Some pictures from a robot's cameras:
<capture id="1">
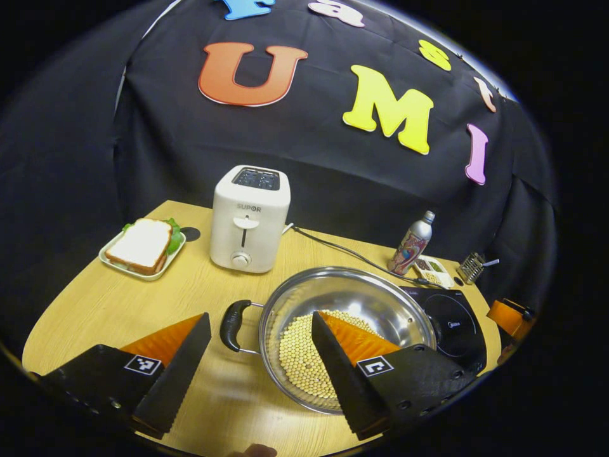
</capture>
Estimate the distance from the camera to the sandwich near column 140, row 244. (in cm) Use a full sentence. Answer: The camera is separated from the sandwich near column 140, row 244 by 24.8 cm.
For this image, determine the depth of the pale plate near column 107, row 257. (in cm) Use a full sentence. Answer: The depth of the pale plate near column 107, row 257 is 20.3 cm.
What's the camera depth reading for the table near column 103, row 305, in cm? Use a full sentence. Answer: Looking through the camera, the table near column 103, row 305 is about 15.6 cm away.
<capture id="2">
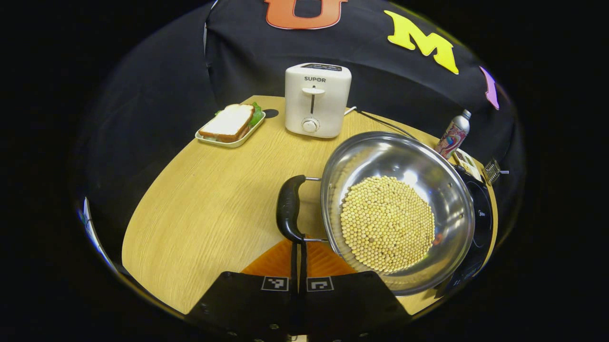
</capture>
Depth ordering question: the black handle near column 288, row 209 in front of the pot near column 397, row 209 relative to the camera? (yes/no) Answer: Yes.
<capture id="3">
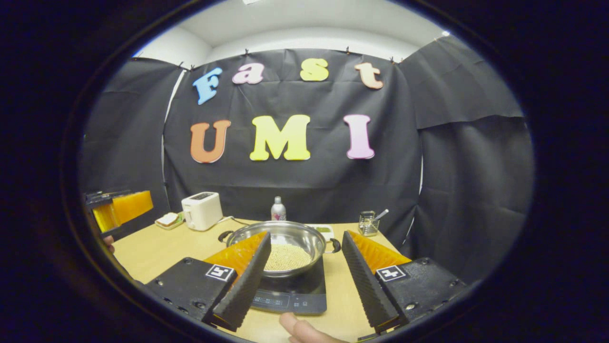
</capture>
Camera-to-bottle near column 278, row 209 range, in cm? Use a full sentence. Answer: The estimated depth of the bottle near column 278, row 209 from the camera is 60.3 cm.
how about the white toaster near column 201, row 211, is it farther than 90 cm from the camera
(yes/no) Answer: No.
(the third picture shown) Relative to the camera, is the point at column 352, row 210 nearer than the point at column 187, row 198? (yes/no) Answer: No.
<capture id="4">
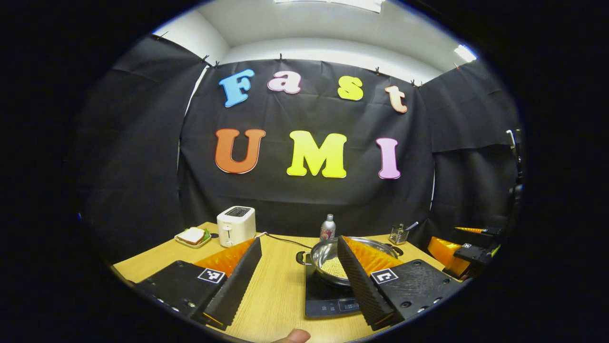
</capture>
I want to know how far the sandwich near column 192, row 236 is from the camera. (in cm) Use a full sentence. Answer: The camera depth at the sandwich near column 192, row 236 is 44.7 cm.
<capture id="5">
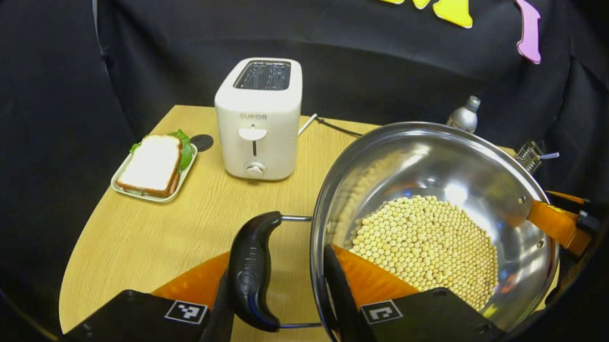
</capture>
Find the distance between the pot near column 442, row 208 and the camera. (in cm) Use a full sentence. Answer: From the viewpoint of this photo, the pot near column 442, row 208 is 22.7 cm away.
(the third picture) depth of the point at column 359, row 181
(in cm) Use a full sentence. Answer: The distance between the camera and the point at column 359, row 181 comes out to 84.1 cm.
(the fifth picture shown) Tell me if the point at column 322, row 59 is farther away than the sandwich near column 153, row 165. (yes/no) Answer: Yes.
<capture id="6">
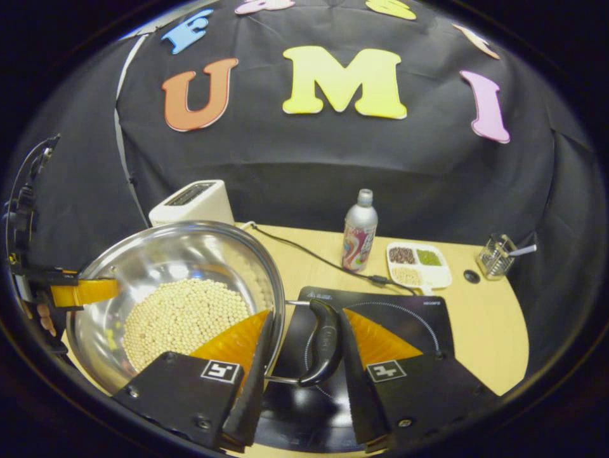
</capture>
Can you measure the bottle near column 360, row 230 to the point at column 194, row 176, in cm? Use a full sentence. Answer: The straight-line distance between the bottle near column 360, row 230 and the point at column 194, row 176 is 62.2 cm.
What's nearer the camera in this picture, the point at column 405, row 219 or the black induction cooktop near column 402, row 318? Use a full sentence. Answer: Looking at the point at column 405, row 219 and the black induction cooktop near column 402, row 318, what sits nearer the lens is the black induction cooktop near column 402, row 318.
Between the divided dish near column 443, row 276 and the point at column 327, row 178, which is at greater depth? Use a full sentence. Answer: Seen from the camera, of the divided dish near column 443, row 276 and the point at column 327, row 178 the further one is the point at column 327, row 178.
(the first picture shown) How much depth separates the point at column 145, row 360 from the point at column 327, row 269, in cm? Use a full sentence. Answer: The front-to-back separation from the point at column 145, row 360 back to the point at column 327, row 269 is 24.2 cm.
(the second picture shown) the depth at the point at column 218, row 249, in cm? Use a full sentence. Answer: The camera sees the point at column 218, row 249 at a depth of 14.4 cm.
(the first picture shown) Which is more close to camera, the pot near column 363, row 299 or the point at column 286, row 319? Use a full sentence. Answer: Looking at the pot near column 363, row 299 and the point at column 286, row 319, the camera sits closer to the point at column 286, row 319.
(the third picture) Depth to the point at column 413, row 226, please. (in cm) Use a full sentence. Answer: Seen from the camera, the point at column 413, row 226 lies at a depth of 77.1 cm.
